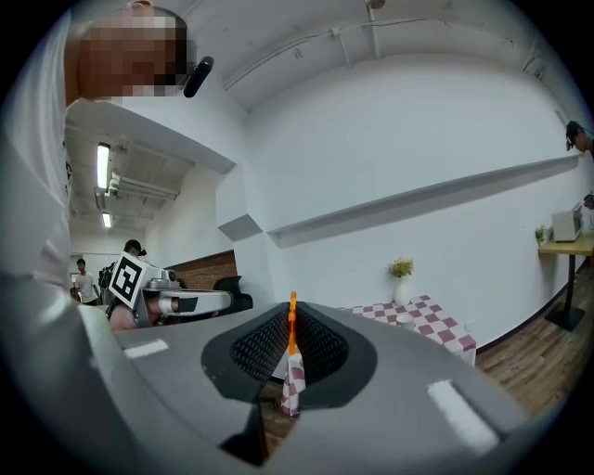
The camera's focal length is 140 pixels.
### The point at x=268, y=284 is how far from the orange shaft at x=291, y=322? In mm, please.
Around 1061 millimetres.

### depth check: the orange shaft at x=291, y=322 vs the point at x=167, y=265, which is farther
The point at x=167, y=265.

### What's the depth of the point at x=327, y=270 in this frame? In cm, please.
Around 108 centimetres.

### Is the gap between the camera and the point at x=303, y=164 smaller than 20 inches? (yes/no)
No.

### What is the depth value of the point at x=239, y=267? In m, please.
Around 1.24 metres.

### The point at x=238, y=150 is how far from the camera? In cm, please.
Around 118 centimetres.

